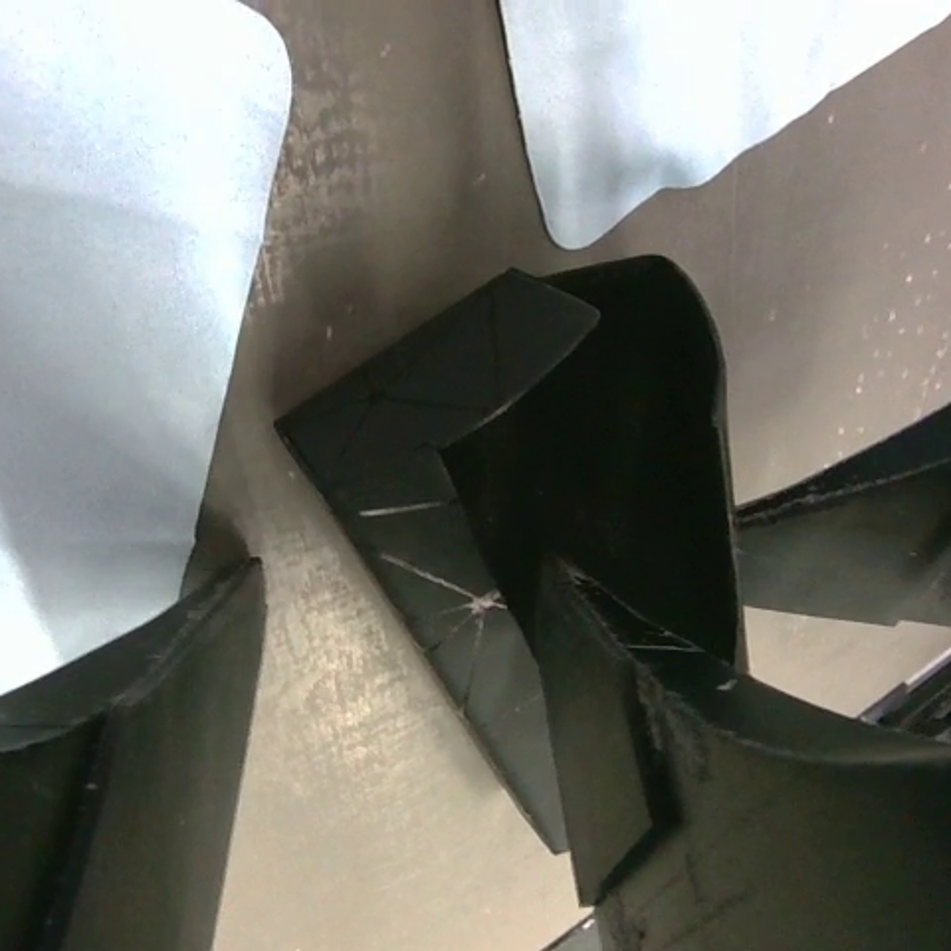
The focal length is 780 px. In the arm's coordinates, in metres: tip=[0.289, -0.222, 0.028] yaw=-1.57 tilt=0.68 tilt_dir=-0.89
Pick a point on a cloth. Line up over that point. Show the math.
Cloth: pixel (8, 197)
Going straight down, the gripper lands at: (395, 576)
Error right in the picture ≈ -0.053 m
Error up in the picture ≈ 0.072 m
Picture right, in the arm's axes = (cos(yaw), sin(yaw)) = (cos(-1.57), sin(-1.57)) = (0.001, -1.000)
Picture up, in the arm's axes = (-sin(yaw), cos(yaw)) = (1.000, 0.001)
Move = error right × picture right + error up × picture up = -0.053 × (0.001, -1.000) + 0.072 × (1.000, 0.001) = (0.072, 0.053) m
Goal = tip + move = (0.289, -0.222) + (0.072, 0.053) = (0.361, -0.169) m
Length of the move = √(0.072² + 0.053²) = 0.089 m
Lined up to begin with (within 0.02 m)? 0.089 ≥ 0.02, so no
